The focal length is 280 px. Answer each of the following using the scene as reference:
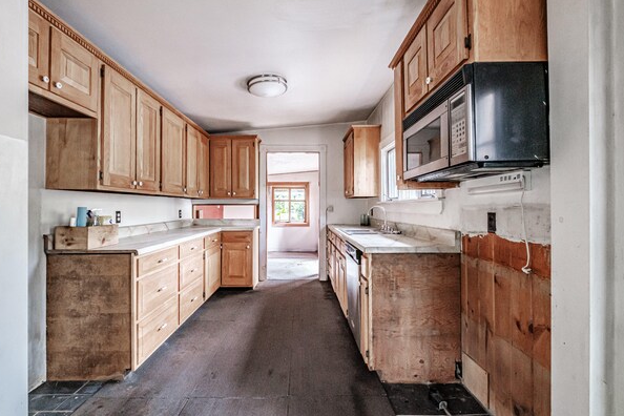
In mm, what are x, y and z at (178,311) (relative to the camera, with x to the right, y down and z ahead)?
(-1267, 974, 2613)

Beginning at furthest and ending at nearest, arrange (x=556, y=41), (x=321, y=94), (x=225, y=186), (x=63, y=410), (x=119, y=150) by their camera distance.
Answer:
(x=225, y=186) → (x=321, y=94) → (x=119, y=150) → (x=63, y=410) → (x=556, y=41)

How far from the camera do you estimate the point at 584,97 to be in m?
1.01

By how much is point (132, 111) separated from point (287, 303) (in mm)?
2622

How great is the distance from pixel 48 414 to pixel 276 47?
2908mm

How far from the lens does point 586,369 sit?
3.33ft

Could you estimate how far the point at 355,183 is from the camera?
3764 millimetres

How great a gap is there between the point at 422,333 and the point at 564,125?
4.81 ft

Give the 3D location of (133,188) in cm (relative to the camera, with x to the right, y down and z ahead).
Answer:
(-152, -17, 233)

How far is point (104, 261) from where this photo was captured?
1.89 m

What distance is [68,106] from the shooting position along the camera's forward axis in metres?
1.70

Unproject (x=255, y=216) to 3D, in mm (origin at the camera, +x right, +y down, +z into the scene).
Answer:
(-922, 143, 4530)

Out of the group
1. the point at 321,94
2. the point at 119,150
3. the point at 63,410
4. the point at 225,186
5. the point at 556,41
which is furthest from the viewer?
the point at 225,186

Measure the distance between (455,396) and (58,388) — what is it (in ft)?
8.52

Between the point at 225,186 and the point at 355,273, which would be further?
the point at 225,186

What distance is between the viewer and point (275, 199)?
314 inches

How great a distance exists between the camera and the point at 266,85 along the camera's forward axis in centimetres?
280

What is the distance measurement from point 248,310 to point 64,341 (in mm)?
1687

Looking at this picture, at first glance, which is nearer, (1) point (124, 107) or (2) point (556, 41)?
(2) point (556, 41)

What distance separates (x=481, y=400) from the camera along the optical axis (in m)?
1.73

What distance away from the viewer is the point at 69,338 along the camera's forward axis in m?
1.88

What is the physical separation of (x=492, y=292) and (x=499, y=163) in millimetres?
811

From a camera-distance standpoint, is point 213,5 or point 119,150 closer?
point 213,5
